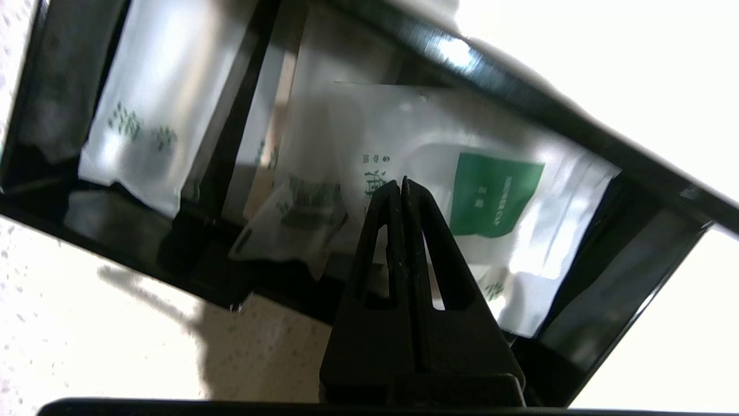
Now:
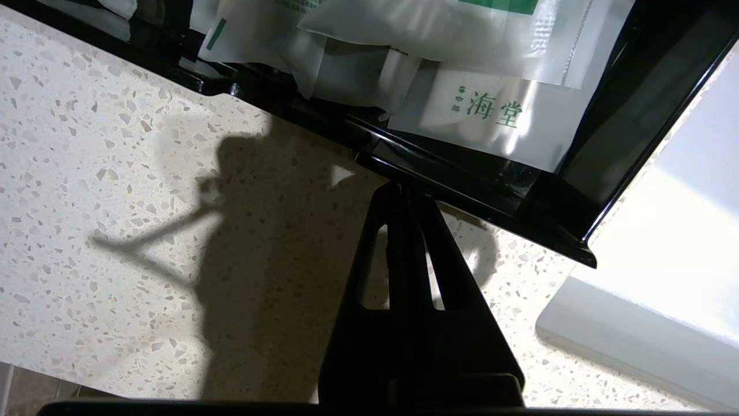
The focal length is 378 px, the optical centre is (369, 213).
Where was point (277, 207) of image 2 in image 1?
[285, 336]
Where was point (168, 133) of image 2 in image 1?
hidden
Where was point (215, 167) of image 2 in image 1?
hidden
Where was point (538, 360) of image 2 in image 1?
out of view
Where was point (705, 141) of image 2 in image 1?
hidden
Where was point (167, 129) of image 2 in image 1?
hidden
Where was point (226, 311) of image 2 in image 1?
out of view
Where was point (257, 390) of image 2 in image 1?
out of view
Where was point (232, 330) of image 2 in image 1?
out of view
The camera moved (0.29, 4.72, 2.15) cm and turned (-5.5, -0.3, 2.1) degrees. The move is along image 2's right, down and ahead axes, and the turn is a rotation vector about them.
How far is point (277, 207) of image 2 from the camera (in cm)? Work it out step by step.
In image 1: (285, 336)
Lens distortion: small
Corrected for the turn = (285, 336) rotated by (5.5, 0.3, -2.1) degrees = (293, 300)
Shift in y = 300 − 207 = 93 px
Pixels from centre = 300 − 213 = 87 px
Depth = (focal length × move down − pixels from centre × move ahead) / shift = (378 × 4.72 − 87 × 2.15) / 93 = (1784.16 − 187.05) / 93 = 1597.11 / 93 = 17.2 cm
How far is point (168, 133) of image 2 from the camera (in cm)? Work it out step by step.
In image 1: hidden, so can't triangulate
Depth ≈ 15.8 cm
